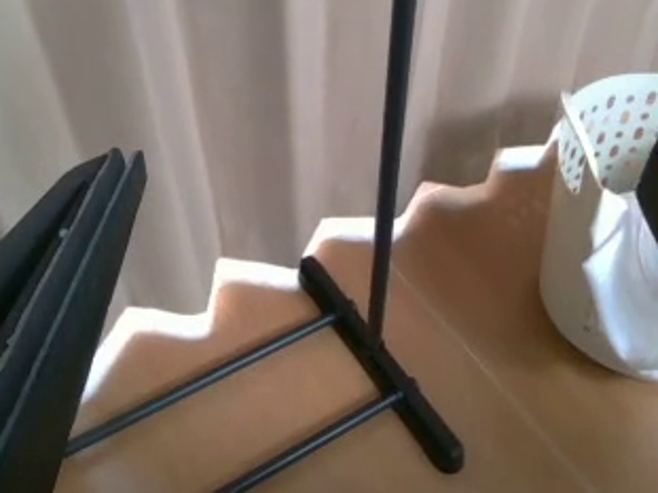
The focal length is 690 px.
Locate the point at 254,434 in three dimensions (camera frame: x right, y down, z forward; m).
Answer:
(-0.104, 0.263, 0.995)

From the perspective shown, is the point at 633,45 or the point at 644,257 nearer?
the point at 644,257

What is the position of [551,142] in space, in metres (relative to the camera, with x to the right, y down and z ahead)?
(0.458, -0.215, 1.407)

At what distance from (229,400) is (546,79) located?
0.798m

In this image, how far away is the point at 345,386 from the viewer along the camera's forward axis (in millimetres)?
1049

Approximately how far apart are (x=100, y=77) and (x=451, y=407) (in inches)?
26.05

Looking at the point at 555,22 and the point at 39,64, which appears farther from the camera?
the point at 555,22

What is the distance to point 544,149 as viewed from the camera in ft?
4.635

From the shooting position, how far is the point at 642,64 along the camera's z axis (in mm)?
1408

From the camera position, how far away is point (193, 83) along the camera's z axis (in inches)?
35.26

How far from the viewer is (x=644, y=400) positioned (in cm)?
103.5

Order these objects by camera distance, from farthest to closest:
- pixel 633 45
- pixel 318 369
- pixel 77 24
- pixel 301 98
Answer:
pixel 633 45 > pixel 318 369 > pixel 301 98 > pixel 77 24

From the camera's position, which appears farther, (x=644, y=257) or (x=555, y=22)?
(x=555, y=22)

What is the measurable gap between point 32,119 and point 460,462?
695 mm

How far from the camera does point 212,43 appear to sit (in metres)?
0.848

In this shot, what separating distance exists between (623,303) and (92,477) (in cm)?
71.8

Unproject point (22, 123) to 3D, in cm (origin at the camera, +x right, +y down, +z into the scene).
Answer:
(-33.1, -13.4, 74.3)

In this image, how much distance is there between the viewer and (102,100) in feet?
2.564

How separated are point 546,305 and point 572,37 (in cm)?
48.6

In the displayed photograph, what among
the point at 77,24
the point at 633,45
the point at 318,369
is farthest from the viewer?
the point at 633,45

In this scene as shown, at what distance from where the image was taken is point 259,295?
3.837ft

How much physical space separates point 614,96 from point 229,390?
0.741 m

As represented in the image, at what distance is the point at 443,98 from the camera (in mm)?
1151
